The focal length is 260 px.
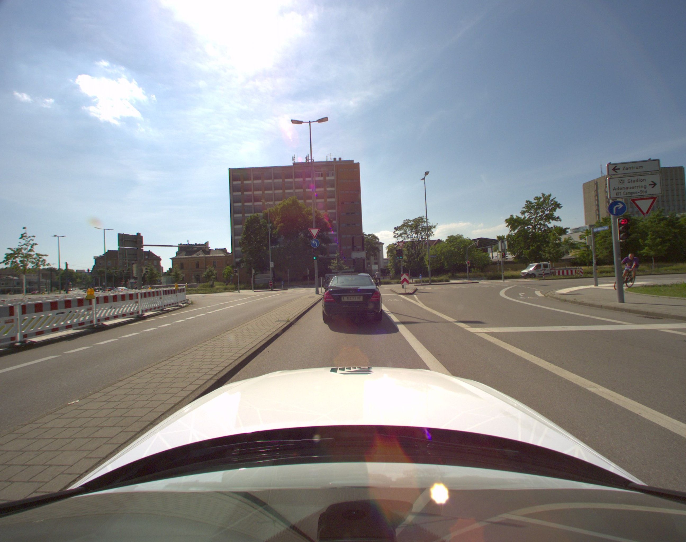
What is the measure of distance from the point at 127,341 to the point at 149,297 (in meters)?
6.15

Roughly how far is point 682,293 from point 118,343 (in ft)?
62.6

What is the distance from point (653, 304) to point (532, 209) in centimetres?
5340

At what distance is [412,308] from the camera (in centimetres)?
1044

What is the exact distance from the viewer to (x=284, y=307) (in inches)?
428

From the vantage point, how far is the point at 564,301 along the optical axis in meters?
11.4

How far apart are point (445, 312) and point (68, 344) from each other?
11.3 metres

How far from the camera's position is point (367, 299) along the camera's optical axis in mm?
7086

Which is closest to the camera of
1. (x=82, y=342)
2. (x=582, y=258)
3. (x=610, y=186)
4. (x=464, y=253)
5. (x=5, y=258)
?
(x=82, y=342)

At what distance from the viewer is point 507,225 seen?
50579mm

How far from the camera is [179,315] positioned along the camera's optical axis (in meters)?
11.5

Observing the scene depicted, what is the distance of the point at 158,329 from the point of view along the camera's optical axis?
805 centimetres

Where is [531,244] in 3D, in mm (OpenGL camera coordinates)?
(34177, 4600, -47816)

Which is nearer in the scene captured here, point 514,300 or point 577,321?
point 577,321

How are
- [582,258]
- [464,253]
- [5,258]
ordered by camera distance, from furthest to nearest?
[582,258], [464,253], [5,258]

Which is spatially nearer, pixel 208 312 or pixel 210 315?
pixel 210 315

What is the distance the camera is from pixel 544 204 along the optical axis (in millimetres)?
50346

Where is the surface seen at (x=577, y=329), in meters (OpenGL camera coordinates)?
(5.70, -1.46, -6.37)

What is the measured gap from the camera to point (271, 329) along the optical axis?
6.52m

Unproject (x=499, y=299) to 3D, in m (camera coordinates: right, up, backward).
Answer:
(7.62, -1.48, -12.86)

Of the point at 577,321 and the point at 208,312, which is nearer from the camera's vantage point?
the point at 577,321

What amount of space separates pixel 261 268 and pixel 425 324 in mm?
55458

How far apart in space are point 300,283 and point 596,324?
182 feet
